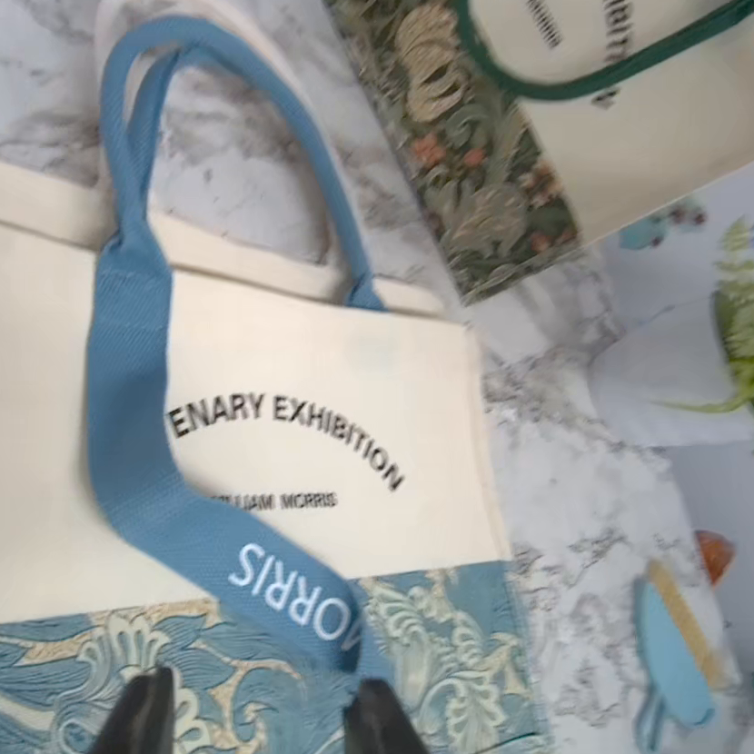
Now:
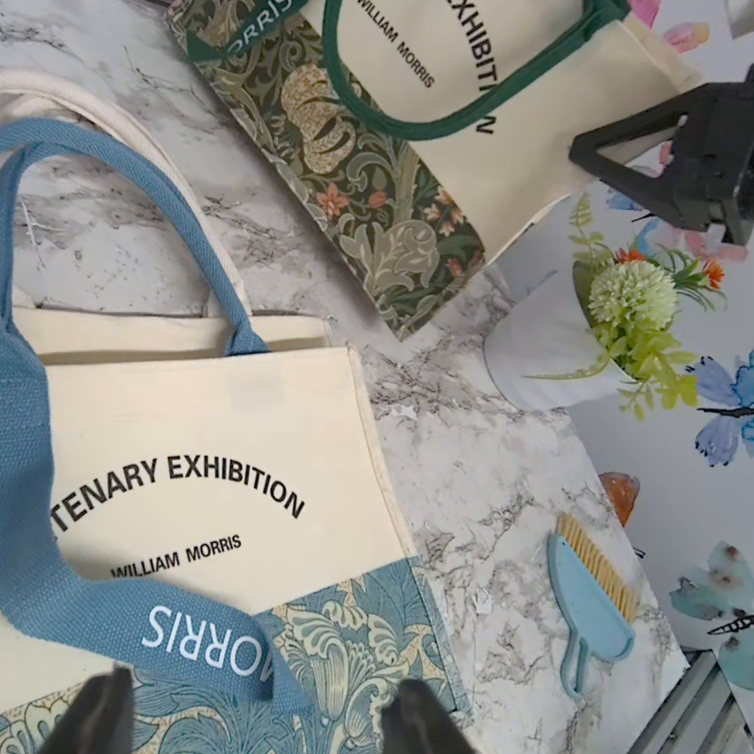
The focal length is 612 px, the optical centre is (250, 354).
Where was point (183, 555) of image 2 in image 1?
[278, 500]
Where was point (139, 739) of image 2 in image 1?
[216, 681]
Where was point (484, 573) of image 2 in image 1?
[568, 601]
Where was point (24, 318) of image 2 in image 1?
[155, 219]
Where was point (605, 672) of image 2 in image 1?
[681, 738]
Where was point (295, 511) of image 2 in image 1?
[393, 484]
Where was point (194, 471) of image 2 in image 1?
[299, 416]
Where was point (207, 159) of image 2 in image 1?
[342, 112]
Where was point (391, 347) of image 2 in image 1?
[496, 342]
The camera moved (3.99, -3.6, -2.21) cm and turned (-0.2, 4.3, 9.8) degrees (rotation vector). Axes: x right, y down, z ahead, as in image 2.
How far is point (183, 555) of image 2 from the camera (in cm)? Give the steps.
In image 1: (278, 500)
Lens distortion: small, but non-square pixels can throw off triangulation
Depth by eye: about 34.0 cm
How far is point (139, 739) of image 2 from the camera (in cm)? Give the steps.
In image 1: (216, 681)
Lens distortion: small, but non-square pixels can throw off triangulation
Depth by eye: about 28.4 cm
